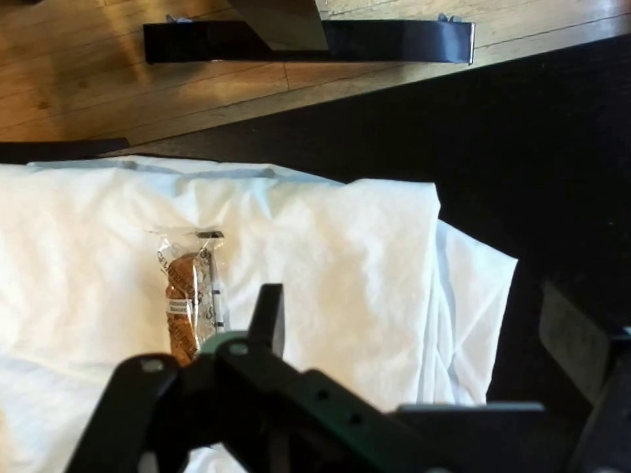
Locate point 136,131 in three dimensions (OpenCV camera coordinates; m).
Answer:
(-0.412, -0.242, 1.123)

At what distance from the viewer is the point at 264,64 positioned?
108.6 cm

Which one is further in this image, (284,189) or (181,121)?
(181,121)

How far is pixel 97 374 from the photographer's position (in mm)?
370

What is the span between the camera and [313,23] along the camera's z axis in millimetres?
857

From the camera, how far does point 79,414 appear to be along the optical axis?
14.64 inches

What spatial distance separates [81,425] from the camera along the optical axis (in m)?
0.372

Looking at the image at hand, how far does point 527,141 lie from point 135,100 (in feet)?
3.263

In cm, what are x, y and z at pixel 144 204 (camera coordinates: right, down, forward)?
(-11.9, -2.2, 33.8)

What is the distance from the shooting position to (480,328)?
1.125ft

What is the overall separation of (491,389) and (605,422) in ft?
0.971

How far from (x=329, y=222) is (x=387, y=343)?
0.099m

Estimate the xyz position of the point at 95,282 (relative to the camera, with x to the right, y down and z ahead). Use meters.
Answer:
(-0.161, 0.034, 0.357)

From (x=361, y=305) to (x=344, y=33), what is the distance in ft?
2.816

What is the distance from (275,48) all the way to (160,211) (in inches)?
29.65

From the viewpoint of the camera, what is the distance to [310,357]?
355mm

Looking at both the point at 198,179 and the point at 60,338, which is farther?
the point at 60,338

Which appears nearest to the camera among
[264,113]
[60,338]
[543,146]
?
[543,146]

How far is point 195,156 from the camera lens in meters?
0.343

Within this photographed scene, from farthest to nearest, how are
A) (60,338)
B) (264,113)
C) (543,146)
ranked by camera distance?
(264,113)
(60,338)
(543,146)

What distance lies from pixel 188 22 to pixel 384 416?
1132mm

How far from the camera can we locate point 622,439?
0.249 ft

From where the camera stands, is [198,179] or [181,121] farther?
[181,121]
